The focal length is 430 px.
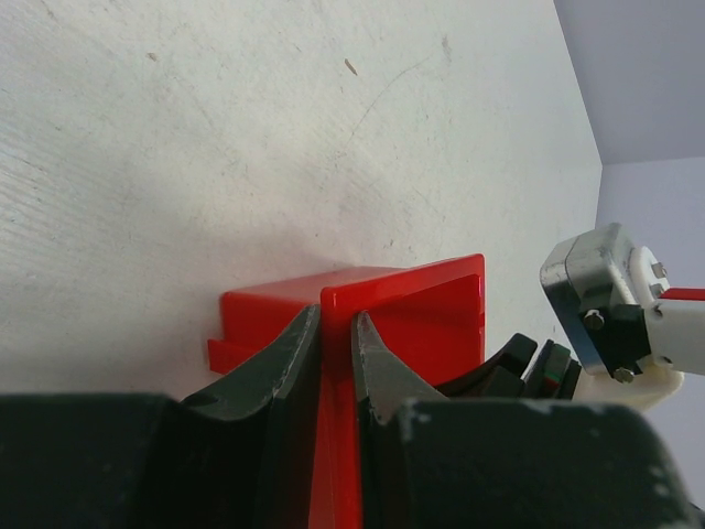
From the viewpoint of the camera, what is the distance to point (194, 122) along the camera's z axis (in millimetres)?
181

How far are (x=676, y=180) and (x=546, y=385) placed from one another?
0.845 m

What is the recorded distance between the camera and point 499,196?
1.456 ft

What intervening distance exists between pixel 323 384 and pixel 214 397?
0.227 ft

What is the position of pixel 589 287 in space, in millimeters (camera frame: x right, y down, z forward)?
(74, 5, 133)

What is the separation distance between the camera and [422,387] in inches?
3.24

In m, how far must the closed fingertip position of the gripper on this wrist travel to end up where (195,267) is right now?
0.073

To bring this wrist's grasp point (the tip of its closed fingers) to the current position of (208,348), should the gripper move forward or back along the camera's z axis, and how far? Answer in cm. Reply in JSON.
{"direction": "forward", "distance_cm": 4.1}

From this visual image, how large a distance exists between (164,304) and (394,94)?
20.6 cm

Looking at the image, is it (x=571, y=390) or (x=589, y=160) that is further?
(x=589, y=160)

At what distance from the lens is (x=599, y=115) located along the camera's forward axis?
0.753 meters

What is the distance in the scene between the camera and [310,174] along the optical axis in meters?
0.234

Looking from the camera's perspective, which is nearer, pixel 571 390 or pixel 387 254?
pixel 571 390

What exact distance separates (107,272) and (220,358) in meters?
0.058

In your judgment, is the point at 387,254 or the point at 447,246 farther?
the point at 447,246

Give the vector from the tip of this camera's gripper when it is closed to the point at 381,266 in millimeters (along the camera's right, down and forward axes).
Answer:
(26, -19, 140)

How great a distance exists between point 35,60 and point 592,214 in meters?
0.874

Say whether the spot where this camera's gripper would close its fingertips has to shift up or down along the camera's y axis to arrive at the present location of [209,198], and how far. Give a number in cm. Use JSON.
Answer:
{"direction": "up", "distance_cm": 4.8}

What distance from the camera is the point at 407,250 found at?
313 mm

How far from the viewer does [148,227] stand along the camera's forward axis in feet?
0.550

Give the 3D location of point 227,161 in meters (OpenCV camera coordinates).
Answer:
(-0.055, -0.048, 0.194)

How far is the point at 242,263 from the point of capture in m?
0.203

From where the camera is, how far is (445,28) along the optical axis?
34.3 cm

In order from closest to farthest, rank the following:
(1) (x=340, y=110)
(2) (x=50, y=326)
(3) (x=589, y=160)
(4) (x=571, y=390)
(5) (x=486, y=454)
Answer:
(5) (x=486, y=454) < (2) (x=50, y=326) < (4) (x=571, y=390) < (1) (x=340, y=110) < (3) (x=589, y=160)

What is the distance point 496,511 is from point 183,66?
0.635ft

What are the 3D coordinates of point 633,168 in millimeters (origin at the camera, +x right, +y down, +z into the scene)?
(562, -200, 848)

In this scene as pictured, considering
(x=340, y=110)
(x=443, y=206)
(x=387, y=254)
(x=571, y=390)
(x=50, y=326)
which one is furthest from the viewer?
(x=443, y=206)
